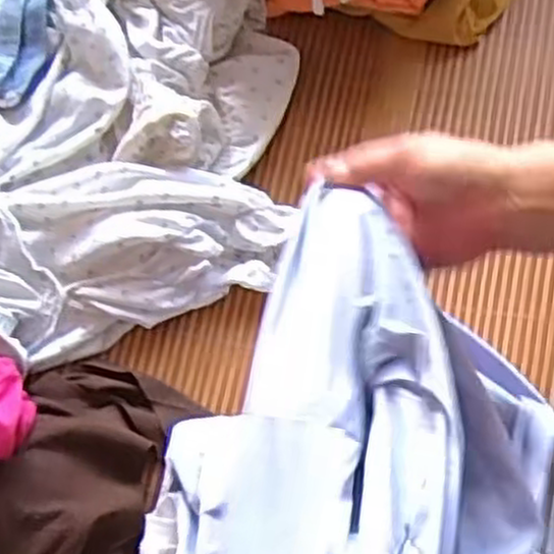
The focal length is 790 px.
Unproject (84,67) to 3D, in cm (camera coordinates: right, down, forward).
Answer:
(-16.2, -17.4, 71.5)

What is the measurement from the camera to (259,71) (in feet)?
2.388

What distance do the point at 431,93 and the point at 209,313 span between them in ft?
0.941

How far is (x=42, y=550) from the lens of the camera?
1.843 feet

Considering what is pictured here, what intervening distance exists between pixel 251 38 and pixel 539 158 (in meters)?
0.412

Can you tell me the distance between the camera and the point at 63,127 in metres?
0.707

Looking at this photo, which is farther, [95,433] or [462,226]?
[95,433]

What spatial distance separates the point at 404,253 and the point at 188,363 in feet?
0.954

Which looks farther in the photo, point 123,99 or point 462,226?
point 123,99

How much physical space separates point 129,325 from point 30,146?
17.5cm

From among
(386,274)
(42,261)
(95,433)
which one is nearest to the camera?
(386,274)

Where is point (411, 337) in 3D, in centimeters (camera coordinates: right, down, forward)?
(6.6, 3.0, 38.1)

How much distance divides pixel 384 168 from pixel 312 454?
0.535 feet

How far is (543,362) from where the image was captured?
0.600m

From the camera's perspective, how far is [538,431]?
0.520 metres

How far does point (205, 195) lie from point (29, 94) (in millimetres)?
193

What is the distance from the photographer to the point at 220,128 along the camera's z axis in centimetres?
70.1

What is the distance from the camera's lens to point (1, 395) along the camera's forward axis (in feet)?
1.919

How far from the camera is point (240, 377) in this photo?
0.637m

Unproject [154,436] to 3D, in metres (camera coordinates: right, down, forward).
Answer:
(-0.096, 0.126, 0.616)

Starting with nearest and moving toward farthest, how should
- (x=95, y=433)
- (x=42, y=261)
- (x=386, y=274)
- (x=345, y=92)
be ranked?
(x=386, y=274)
(x=95, y=433)
(x=42, y=261)
(x=345, y=92)

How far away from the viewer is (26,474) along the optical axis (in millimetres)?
586

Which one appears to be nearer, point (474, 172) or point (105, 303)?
point (474, 172)
